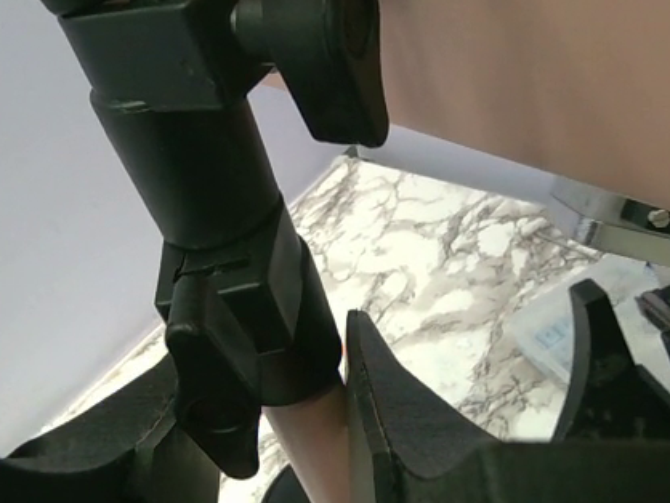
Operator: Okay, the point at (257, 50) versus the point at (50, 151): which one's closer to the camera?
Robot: The point at (257, 50)
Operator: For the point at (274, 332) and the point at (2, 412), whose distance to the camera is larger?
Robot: The point at (2, 412)
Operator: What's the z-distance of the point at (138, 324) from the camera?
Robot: Approx. 728 mm
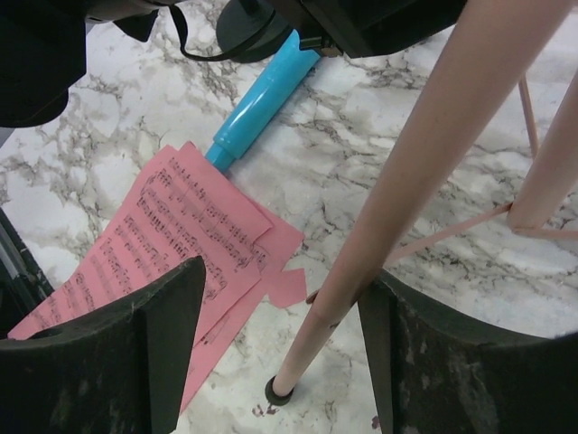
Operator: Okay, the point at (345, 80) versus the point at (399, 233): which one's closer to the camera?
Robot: The point at (399, 233)
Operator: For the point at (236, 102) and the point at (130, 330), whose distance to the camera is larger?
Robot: The point at (236, 102)
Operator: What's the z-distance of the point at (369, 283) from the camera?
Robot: Approx. 117 mm
